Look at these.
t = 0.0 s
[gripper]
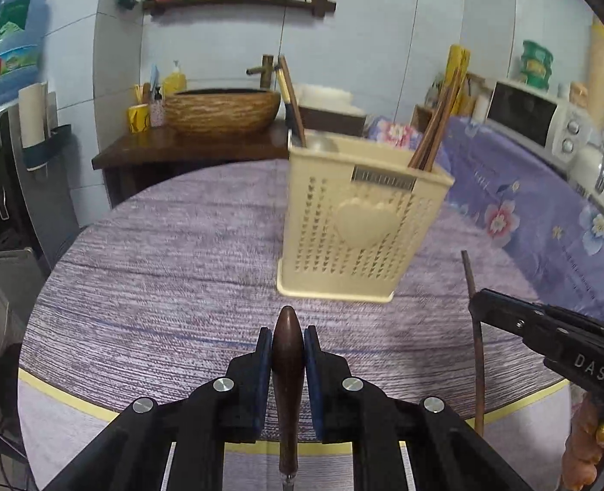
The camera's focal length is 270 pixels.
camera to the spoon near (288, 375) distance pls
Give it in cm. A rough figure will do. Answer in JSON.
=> {"value_cm": 11}
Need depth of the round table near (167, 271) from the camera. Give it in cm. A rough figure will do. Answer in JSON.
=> {"value_cm": 27}
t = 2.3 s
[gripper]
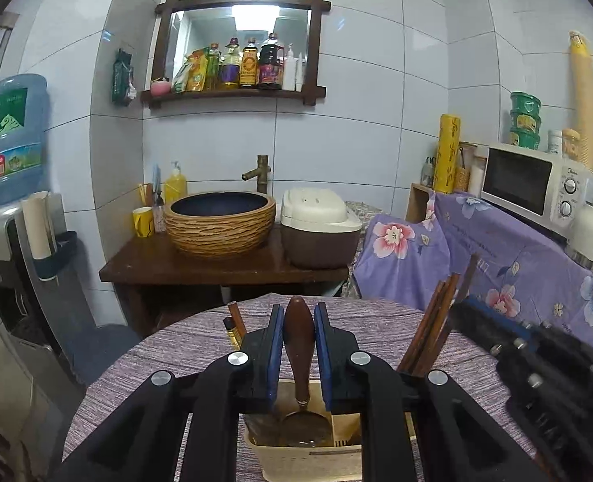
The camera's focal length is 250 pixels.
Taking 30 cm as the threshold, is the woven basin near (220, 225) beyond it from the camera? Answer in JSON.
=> {"value": true}
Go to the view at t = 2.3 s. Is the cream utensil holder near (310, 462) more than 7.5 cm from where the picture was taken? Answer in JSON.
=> {"value": true}
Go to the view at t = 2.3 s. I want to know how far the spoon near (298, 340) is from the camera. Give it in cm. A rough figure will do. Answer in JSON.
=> {"value_cm": 11}
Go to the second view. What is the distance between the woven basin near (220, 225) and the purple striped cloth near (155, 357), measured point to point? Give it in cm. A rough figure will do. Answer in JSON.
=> {"value_cm": 39}
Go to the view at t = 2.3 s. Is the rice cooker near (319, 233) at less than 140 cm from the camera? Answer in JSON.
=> {"value": true}
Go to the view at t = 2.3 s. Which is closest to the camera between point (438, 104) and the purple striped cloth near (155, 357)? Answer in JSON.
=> {"value": "purple striped cloth near (155, 357)"}
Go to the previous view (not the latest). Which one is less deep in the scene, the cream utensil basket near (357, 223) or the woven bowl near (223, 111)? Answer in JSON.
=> {"value": "cream utensil basket"}
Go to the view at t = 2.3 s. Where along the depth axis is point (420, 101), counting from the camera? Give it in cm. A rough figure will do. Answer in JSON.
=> {"value_cm": 100}
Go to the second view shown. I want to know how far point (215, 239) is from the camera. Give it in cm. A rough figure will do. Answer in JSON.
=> {"value_cm": 67}
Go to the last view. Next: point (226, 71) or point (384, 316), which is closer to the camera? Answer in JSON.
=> {"value": "point (384, 316)"}
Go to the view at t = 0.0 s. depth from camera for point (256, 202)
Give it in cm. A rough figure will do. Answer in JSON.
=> {"value_cm": 42}
